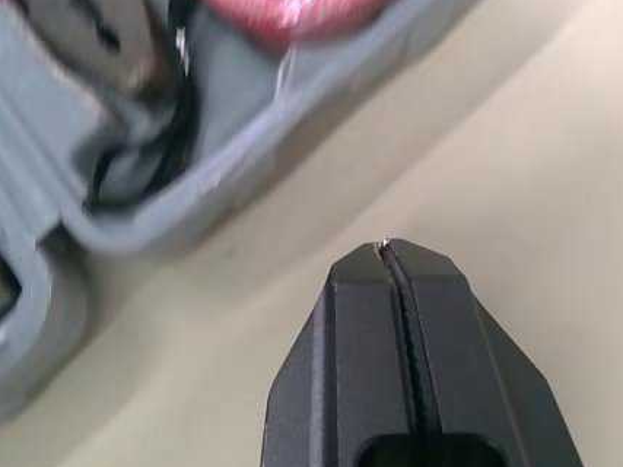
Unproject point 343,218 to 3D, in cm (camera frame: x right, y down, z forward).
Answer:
(0.7, -0.4, 12.5)

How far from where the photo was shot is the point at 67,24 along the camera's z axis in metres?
0.14

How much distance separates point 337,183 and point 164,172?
1.54 inches

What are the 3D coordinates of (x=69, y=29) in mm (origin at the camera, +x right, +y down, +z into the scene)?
(-58, -49, 137)

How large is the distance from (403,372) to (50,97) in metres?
0.11

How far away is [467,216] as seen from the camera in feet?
0.39

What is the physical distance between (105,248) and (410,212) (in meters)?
0.06

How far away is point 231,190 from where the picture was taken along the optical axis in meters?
0.12

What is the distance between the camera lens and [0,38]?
0.466ft

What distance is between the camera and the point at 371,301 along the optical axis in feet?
0.23

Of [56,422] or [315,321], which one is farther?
[56,422]

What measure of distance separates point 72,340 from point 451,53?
0.347ft

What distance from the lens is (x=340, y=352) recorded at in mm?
65

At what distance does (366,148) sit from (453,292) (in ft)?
0.20

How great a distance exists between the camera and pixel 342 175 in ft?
0.42

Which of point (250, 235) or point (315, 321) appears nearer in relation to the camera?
point (315, 321)

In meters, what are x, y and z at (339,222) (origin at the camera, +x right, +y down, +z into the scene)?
(0.006, -0.003, 0.125)

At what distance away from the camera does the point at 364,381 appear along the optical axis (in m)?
0.06

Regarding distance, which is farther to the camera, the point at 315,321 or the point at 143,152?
the point at 143,152

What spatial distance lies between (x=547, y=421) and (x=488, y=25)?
0.10 metres

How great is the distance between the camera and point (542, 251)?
11.2cm
